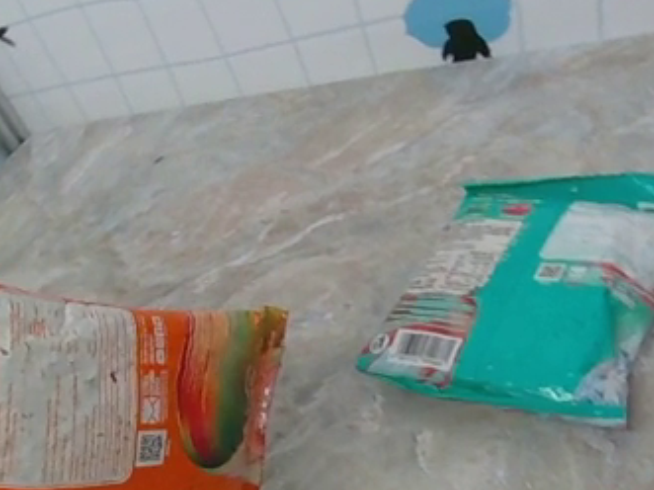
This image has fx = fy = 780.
Operator: Would the claim 'the orange packet located at (97, 465) sits to the left of the teal packet located at (540, 293) from the camera's view' be a mistake?
Robot: no
Operator: If x runs from the photo's left edge rightward, is the orange packet located at (97, 465)'s x minus the teal packet located at (540, 293)'s x positive?
Robot: no
Operator: Suppose you skip the teal packet located at (540, 293) except when it is farther from the camera than the orange packet located at (97, 465). Do you skip the teal packet located at (540, 293)?
Robot: no
Operator: Is the sign of range_to(the orange packet located at (97, 465)) minus range_to(the teal packet located at (540, 293)) positive or negative?
Robot: negative
